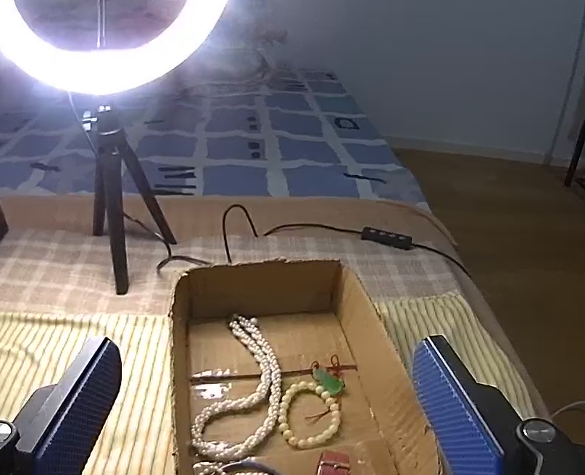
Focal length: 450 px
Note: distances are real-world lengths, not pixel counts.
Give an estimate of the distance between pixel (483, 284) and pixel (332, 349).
Around 83.7 cm, point to point.
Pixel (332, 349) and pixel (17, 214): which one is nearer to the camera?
Pixel (332, 349) is the nearer one.
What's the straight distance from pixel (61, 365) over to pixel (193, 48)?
Around 33.1 cm.
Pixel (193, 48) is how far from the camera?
39.9 cm or so.
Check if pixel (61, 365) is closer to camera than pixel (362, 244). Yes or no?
yes
